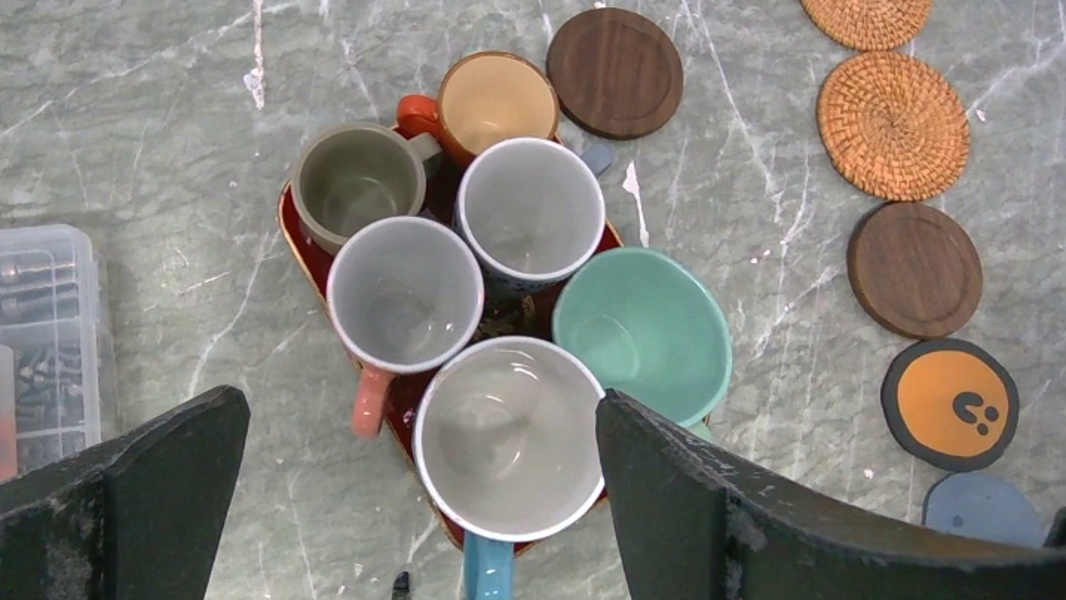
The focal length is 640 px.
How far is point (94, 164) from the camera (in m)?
0.366
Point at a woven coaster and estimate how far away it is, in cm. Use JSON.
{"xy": [893, 122], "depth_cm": 42.3}
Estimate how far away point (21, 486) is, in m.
0.088
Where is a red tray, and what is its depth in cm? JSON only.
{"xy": [521, 318], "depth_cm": 36.9}
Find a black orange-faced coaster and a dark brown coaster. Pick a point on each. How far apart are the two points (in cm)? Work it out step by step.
Black orange-faced coaster: at (950, 392), depth ~ 39.7 cm
Dark brown coaster: at (613, 60), depth ~ 40.8 cm
Offset across the image ~ 29.8 cm
Depth offset = 40.8 - 39.7 = 1.1 cm
Total distance = sqrt(offset across the image**2 + depth offset**2) = sqrt(29.8**2 + 1.1**2) = 29.8 cm
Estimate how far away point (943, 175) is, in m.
0.420
